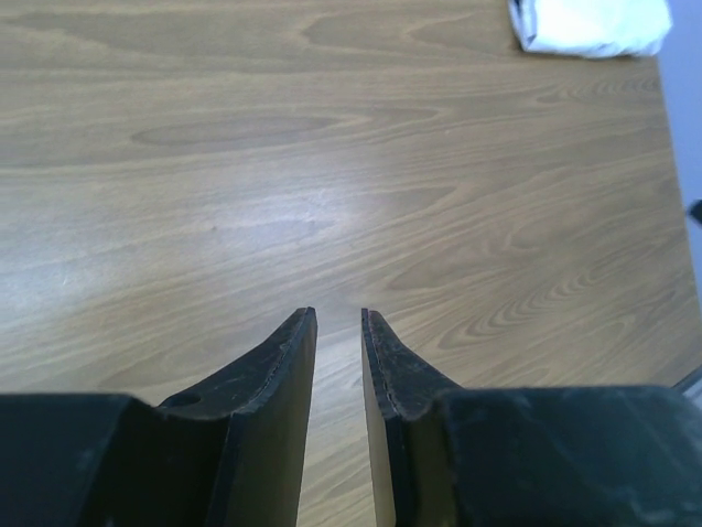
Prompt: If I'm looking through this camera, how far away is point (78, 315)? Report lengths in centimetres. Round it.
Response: It's about 26 cm away.

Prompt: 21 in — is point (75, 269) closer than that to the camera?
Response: Yep.

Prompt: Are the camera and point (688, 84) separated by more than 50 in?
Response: Nope.

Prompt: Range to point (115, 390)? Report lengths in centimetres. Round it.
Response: It's about 27 cm away.

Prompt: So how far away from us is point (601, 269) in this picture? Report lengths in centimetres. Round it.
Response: About 51 cm.

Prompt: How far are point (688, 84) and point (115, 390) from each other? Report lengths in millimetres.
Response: It comes to 786 mm.

